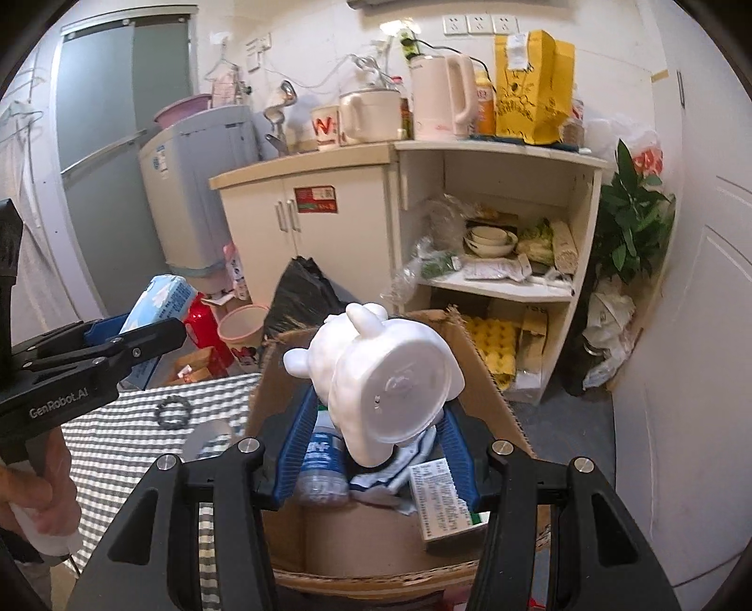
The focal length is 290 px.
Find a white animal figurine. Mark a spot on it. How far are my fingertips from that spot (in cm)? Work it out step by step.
Where the fingertips would meet: at (378, 395), depth ≈ 12.9 cm
White animal figurine: at (385, 376), depth ≈ 9.0 cm
Ahead = object depth - fingertip depth = 9.0 - 12.9 = -3.9 cm
Right of the fingertips ≈ 0.2 cm
Down from the fingertips ≈ -1.7 cm
Straight-line distance = sqrt(ahead^2 + right^2 + down^2) = sqrt((-3.9)^2 + 0.2^2 + (-1.7)^2) = 4.3 cm
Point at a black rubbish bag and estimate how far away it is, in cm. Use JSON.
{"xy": [304, 300], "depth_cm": 83.5}
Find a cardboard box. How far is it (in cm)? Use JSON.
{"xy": [356, 550], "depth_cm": 24.4}
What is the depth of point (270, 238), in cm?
93.4
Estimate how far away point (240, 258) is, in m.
1.077
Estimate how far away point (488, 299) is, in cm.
107.7
